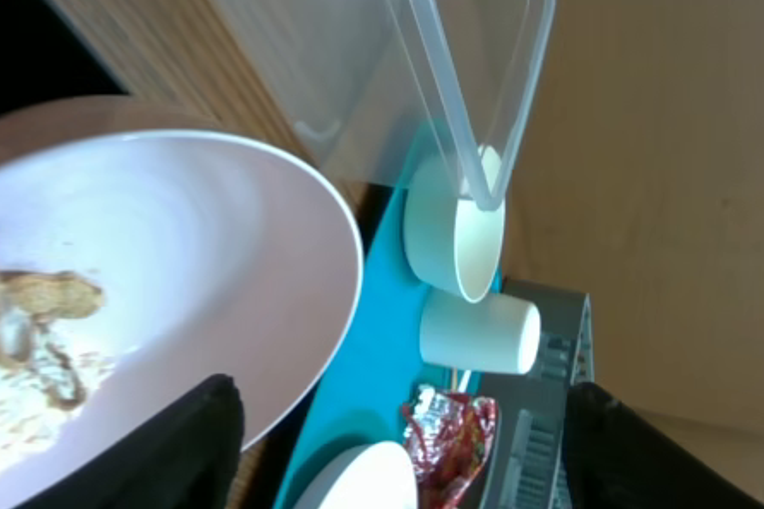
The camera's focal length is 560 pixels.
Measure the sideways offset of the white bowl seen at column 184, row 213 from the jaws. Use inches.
Left by 2.9 in
